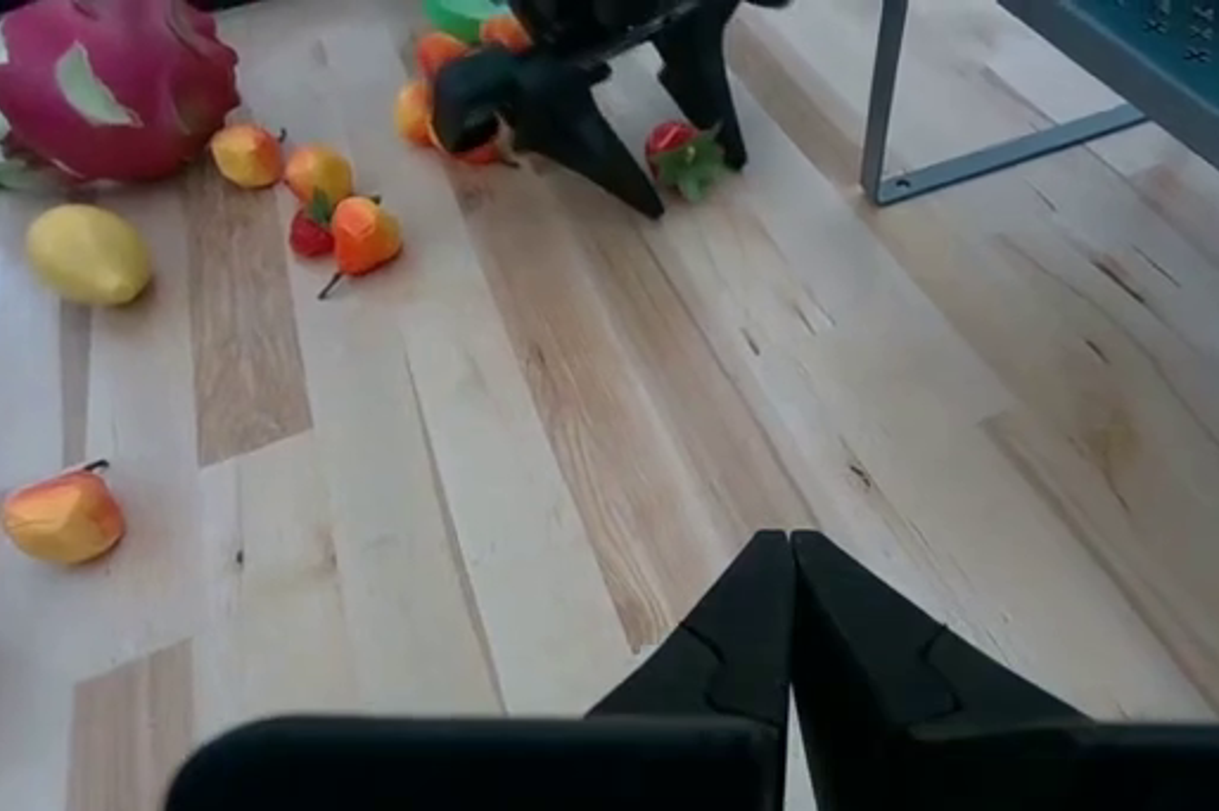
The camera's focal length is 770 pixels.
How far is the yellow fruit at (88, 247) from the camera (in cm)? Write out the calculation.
Physical size ≈ 4.4 cm
Edge pixels: (88, 205), (88, 302)
Size in pixels = 302 - 205 = 97 px
Depth = focal length * physical size / size in pixels = 770 * 4.4 / 97 = 34.9 cm
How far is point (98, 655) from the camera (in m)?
0.264
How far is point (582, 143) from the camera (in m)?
0.356
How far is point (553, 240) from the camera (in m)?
0.376
